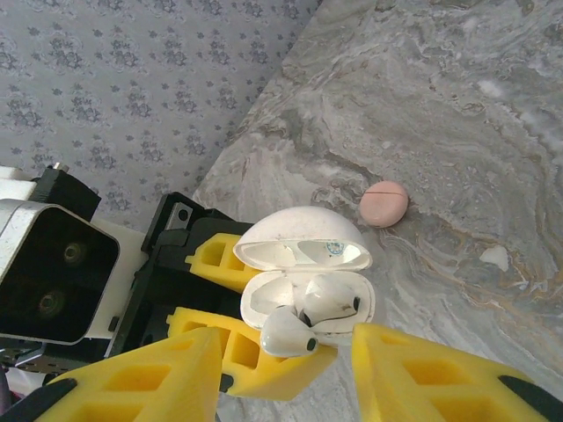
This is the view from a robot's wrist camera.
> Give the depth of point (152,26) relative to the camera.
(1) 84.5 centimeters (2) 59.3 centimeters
(2) 59.3 centimeters
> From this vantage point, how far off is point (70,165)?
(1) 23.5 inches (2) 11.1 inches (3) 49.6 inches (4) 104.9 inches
(1) 23.5 inches
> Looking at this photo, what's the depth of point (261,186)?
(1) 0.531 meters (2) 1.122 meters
(1) 0.531 meters
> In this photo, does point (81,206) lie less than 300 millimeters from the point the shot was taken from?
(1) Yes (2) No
(1) Yes
